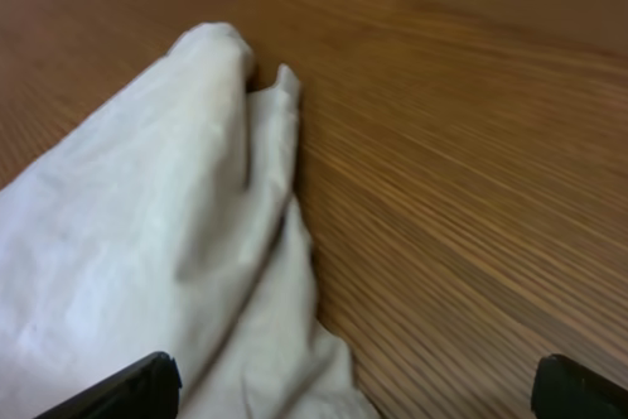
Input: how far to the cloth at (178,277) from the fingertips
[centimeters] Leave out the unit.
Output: 13.7
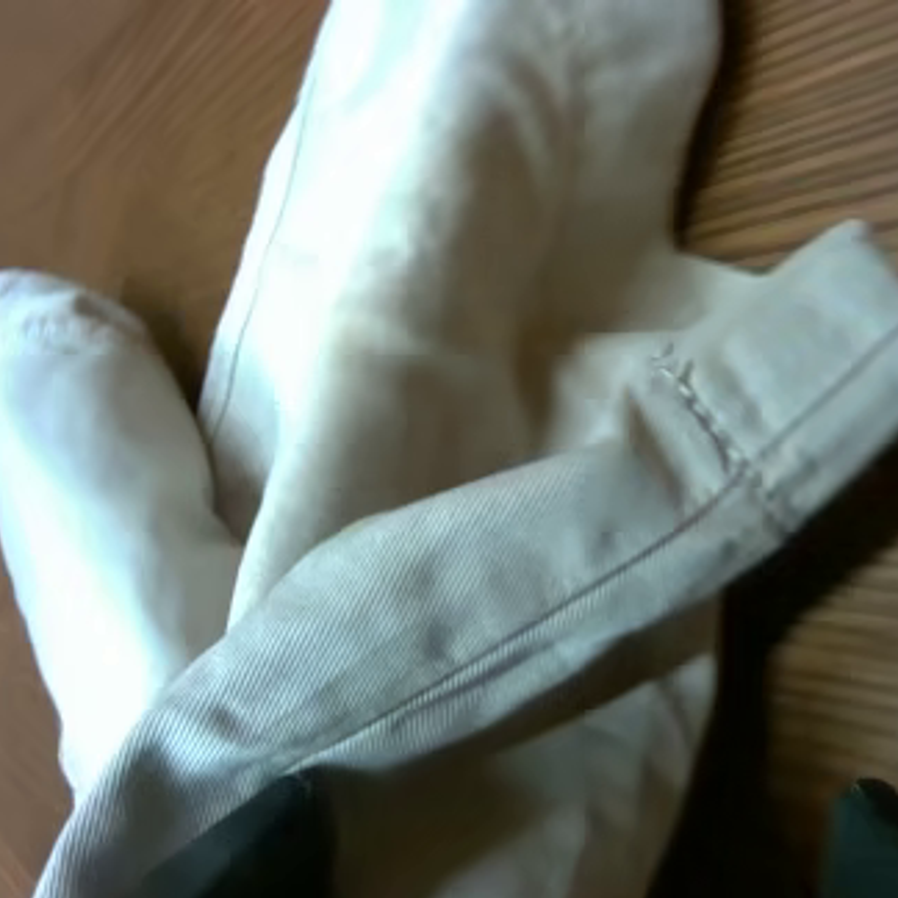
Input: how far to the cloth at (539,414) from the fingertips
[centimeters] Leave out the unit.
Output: 7.6
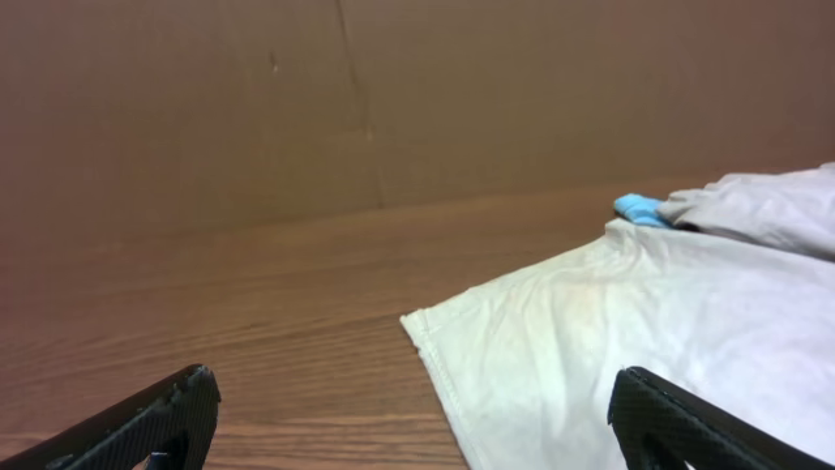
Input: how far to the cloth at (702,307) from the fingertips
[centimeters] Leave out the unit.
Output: 28.4
